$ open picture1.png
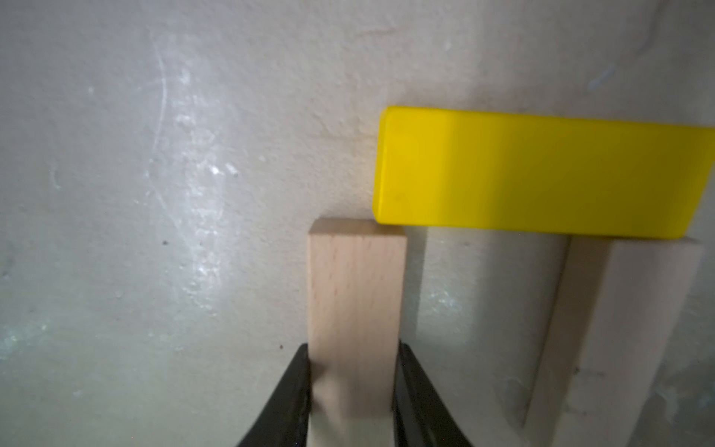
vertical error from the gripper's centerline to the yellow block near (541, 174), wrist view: up 2.7 inches
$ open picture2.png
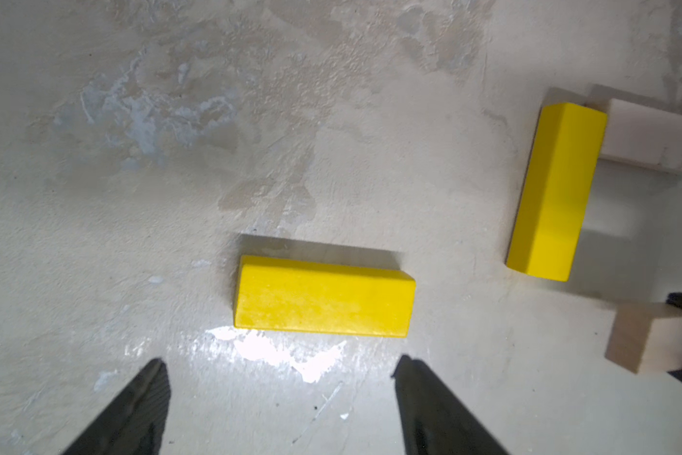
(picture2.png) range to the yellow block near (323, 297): 6.3 inches
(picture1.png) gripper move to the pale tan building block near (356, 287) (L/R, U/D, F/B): right 0.0 inches; up 1.4 inches; back 0.1 inches
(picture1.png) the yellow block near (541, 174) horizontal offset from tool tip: right 2.1 inches
